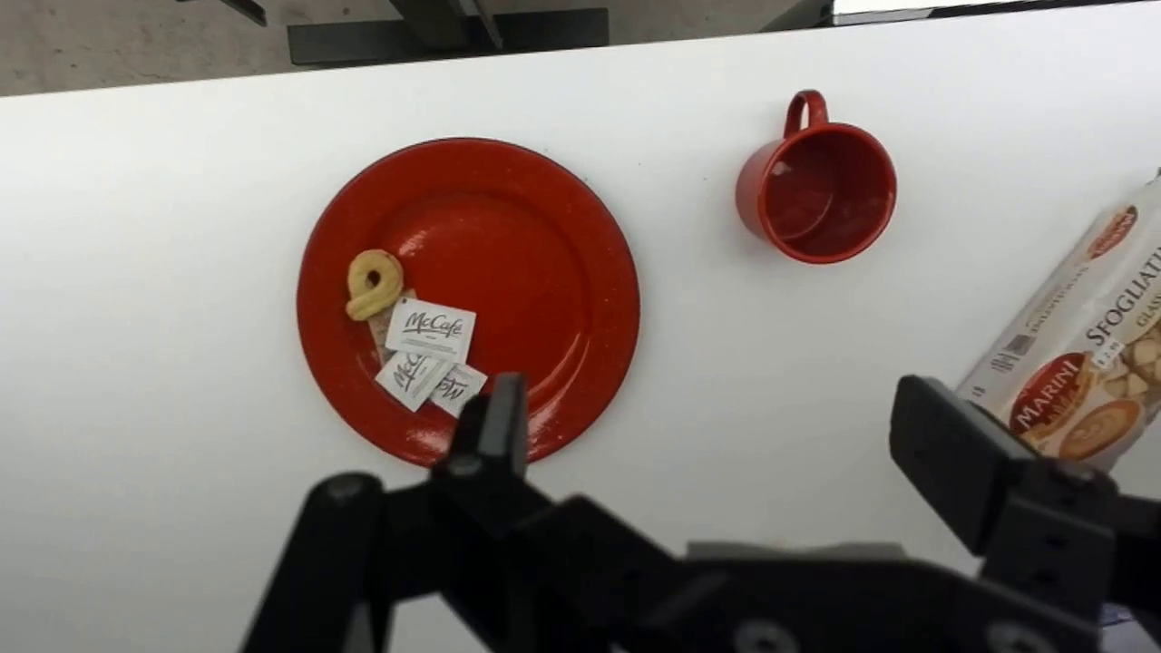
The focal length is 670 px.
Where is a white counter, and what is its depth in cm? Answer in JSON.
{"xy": [182, 508], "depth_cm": 55.4}
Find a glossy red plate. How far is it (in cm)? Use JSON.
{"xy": [544, 273], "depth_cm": 51.9}
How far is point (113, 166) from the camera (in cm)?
50.0
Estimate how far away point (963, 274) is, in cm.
52.9
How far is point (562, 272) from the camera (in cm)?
51.9
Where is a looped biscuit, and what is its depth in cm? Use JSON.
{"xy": [367, 302], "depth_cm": 50.0}
